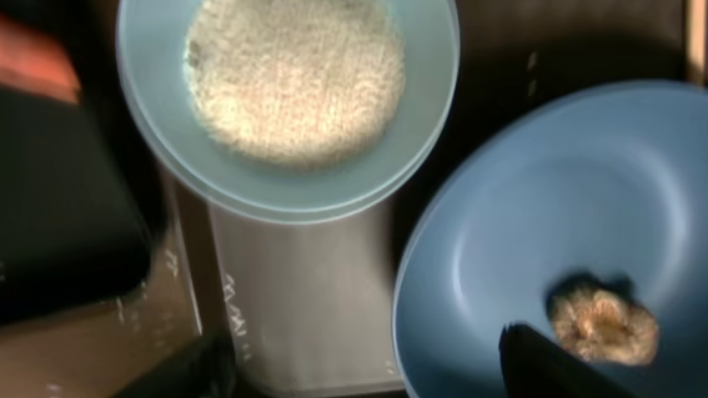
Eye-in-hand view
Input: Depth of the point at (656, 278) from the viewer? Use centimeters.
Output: about 23.5 centimeters
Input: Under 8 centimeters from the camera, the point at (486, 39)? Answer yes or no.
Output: no
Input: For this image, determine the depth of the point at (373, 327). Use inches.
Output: about 9.4 inches
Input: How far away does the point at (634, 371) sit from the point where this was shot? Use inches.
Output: about 9.2 inches
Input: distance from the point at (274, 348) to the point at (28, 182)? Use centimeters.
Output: about 15.2 centimeters
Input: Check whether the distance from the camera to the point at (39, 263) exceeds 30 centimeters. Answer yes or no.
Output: no
